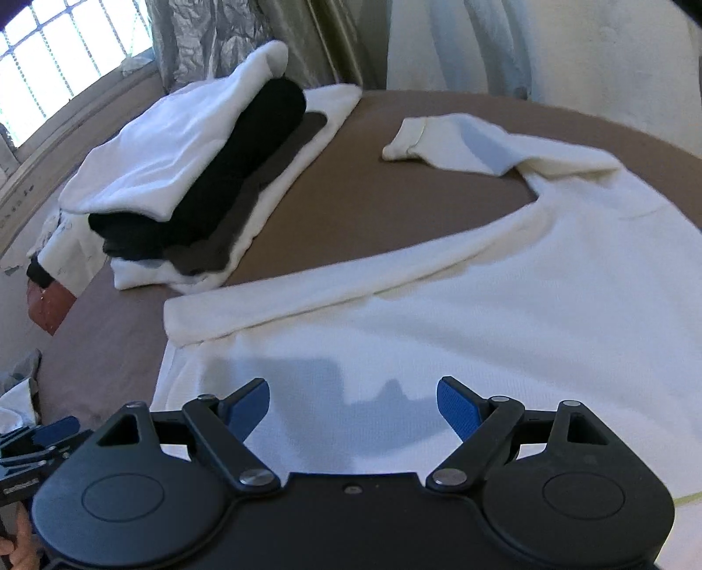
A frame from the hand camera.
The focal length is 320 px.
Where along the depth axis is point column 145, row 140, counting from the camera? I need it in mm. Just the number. 305
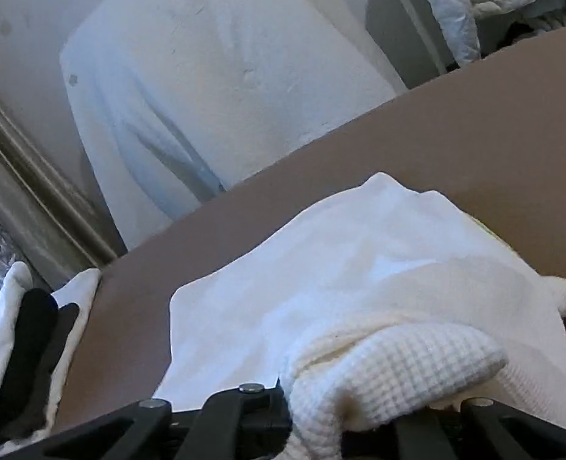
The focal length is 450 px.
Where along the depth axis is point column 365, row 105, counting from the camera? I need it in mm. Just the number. 991
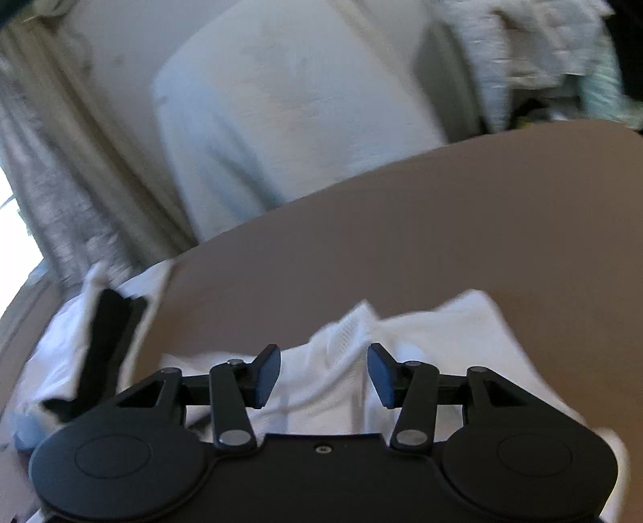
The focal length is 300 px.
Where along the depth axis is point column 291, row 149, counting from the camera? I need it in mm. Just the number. 743
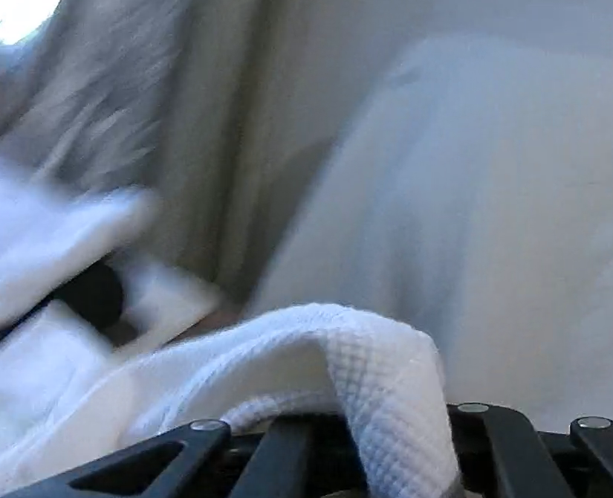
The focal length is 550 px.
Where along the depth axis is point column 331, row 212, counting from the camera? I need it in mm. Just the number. 1073
